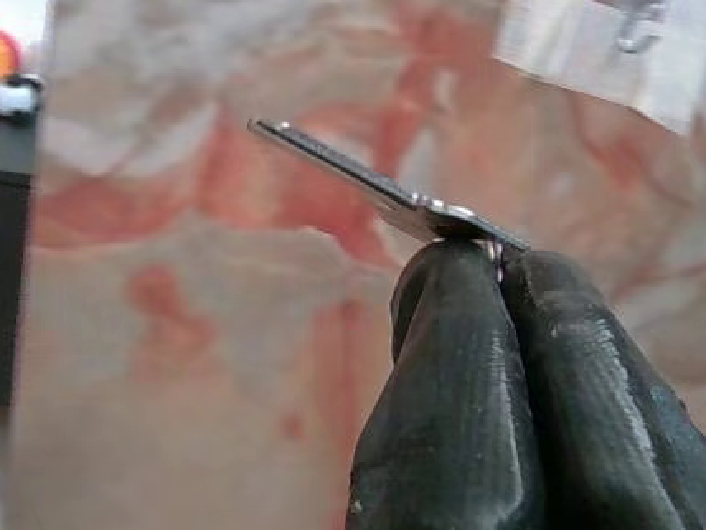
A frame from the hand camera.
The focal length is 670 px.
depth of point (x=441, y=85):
231 mm
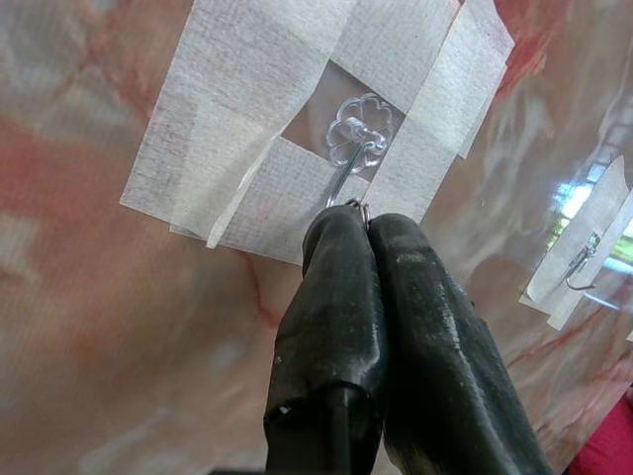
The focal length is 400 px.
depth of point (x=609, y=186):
224 mm
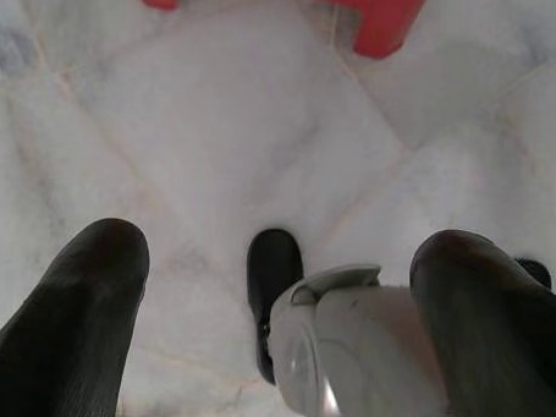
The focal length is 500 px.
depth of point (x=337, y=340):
221 mm
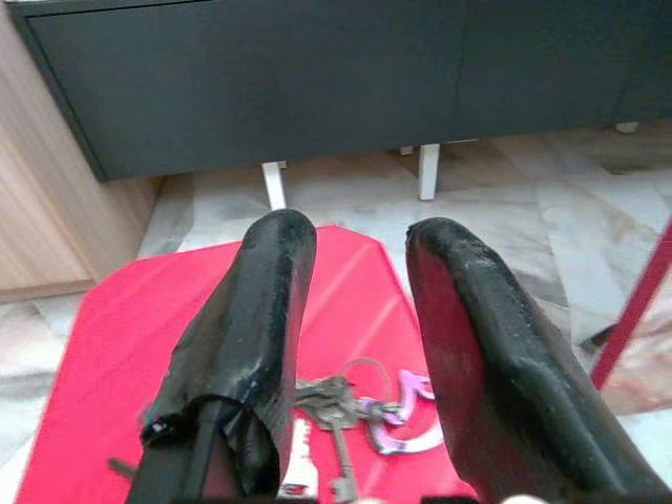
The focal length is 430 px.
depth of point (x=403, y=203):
1121 mm
